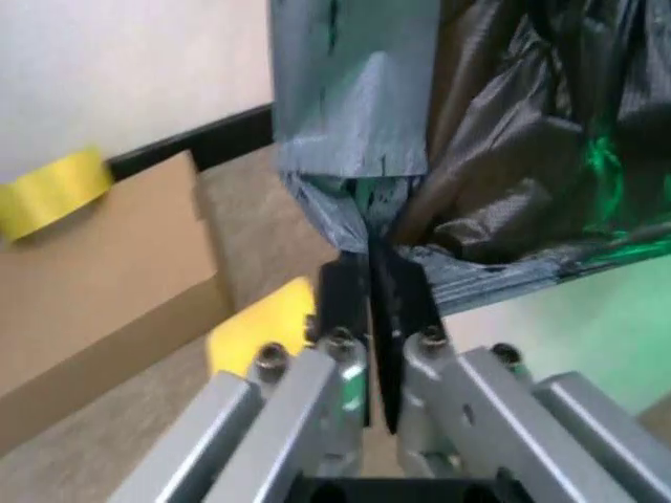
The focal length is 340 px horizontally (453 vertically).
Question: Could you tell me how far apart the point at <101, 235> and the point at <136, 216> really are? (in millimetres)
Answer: 40 mm

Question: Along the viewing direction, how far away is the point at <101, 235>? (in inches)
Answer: 14.9 in

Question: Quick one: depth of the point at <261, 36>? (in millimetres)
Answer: 431 mm

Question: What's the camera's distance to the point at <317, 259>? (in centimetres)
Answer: 40.3 cm

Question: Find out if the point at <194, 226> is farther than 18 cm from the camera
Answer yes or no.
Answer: yes

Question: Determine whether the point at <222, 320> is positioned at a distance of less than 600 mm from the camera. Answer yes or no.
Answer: yes

